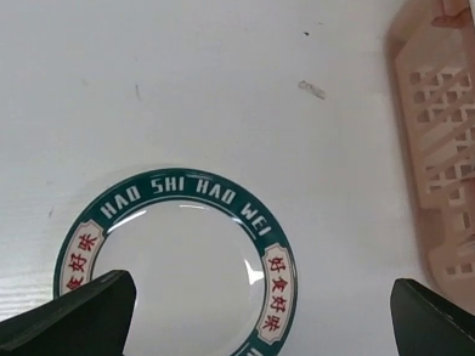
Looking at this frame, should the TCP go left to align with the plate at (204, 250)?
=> yes
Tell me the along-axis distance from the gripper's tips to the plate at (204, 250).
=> Something like 17.1 cm.
